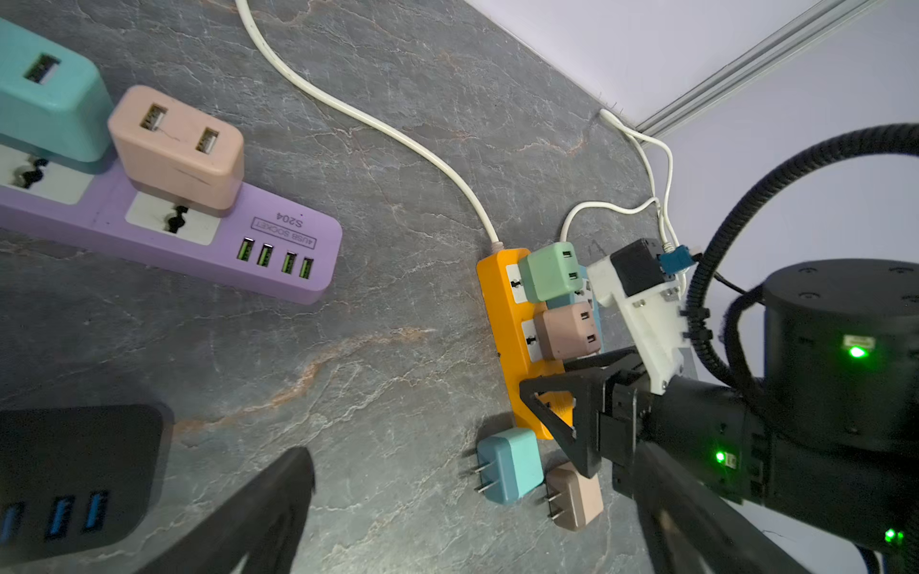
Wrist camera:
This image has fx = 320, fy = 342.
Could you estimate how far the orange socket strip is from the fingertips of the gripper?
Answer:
19.6 cm.
